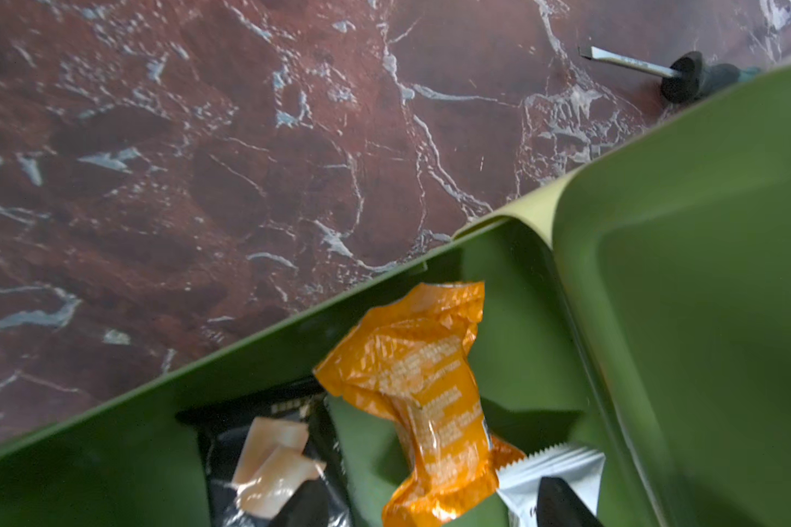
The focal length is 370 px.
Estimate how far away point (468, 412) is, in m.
0.139
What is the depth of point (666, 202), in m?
0.068
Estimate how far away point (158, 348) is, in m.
0.130
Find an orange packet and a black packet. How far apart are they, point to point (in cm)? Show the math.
Orange packet: pixel (397, 370), depth ≈ 13.2 cm
Black packet: pixel (292, 402), depth ≈ 12.5 cm
Offset in the image plane ≈ 3.6 cm
Depth offset = 13.2 − 12.5 = 0.7 cm
Distance = √(offset in the image plane² + depth offset²) = √(3.6² + 0.7²) = 3.7 cm
